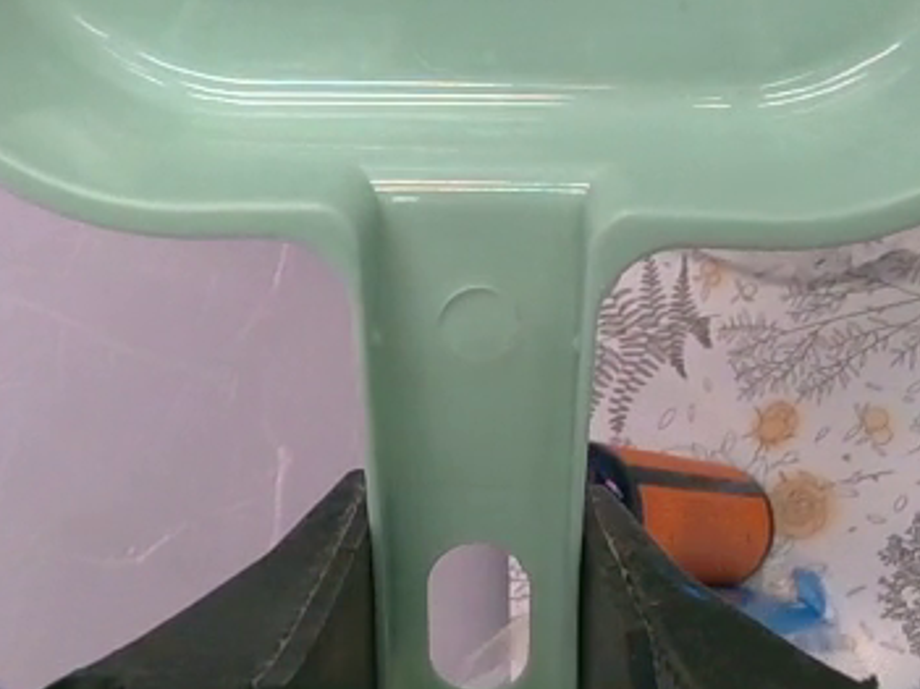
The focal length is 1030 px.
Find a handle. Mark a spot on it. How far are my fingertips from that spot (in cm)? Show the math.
Where the fingertips would meet: at (481, 500), depth ≈ 14.9 cm
Handle: at (473, 268), depth ≈ 11.0 cm
Forward = object depth − fingertip depth = 11.0 − 14.9 = -3.9 cm
Right of the fingertips ≈ 0.0 cm
Down from the fingertips ≈ -2.9 cm
Total distance = √(forward² + right² + down²) = √((-3.9)² + 0.0² + (-2.9)²) = 4.9 cm
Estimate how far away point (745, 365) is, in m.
0.484
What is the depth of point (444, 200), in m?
0.107
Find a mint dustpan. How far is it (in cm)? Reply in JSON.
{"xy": [491, 19], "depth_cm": 12.0}
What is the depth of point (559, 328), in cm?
11.2
